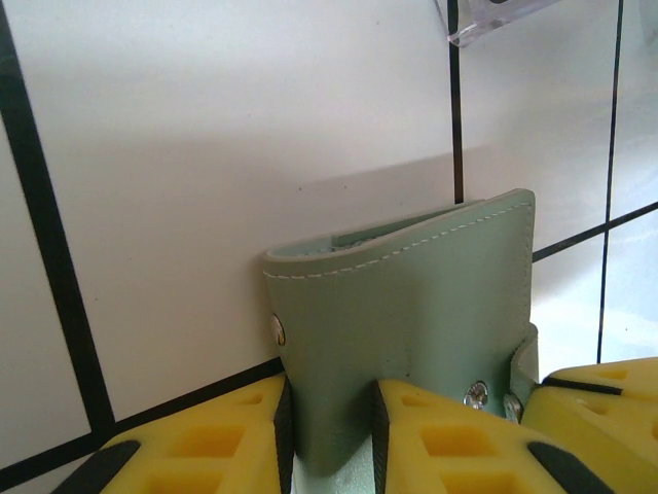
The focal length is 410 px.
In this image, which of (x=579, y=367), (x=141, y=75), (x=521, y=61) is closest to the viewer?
(x=141, y=75)

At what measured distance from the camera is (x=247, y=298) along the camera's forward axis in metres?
0.085

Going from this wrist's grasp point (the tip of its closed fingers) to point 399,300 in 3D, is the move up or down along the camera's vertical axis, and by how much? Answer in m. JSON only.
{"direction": "up", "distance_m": 0.023}

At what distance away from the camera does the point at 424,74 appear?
10.4cm

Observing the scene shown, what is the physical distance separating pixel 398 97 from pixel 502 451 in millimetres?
79

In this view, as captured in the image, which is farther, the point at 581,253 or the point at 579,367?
the point at 581,253

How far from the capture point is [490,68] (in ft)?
0.389

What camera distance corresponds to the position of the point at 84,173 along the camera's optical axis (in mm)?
66

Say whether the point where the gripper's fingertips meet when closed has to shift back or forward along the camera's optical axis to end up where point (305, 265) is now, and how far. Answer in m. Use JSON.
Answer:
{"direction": "back", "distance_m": 0.018}

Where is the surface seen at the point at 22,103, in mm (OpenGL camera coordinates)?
(-45, 22, -60)

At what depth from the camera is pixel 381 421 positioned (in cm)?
7.7

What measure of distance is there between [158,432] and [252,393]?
2.0cm

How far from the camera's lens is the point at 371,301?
8.3 cm

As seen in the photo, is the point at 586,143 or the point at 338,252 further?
the point at 586,143

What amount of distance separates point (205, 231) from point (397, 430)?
0.050m

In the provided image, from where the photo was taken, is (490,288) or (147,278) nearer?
(147,278)

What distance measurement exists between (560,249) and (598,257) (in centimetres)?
3.6

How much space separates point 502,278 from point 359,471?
0.196 ft

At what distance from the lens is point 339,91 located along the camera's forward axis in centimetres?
9.1

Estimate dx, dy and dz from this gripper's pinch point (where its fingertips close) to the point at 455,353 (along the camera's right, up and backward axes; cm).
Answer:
(3.1, 0.8, -0.8)

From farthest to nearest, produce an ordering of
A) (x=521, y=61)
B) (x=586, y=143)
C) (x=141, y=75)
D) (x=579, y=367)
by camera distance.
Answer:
(x=586, y=143), (x=521, y=61), (x=579, y=367), (x=141, y=75)

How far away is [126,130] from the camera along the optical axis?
6.8 cm

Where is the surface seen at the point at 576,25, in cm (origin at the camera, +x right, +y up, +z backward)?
(8.8, 7.9, -14.1)

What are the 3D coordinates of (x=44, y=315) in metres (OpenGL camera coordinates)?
(-0.046, -0.011, -0.065)

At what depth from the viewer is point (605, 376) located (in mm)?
94

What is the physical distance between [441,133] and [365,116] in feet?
0.088

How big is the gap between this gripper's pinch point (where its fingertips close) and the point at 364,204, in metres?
0.046
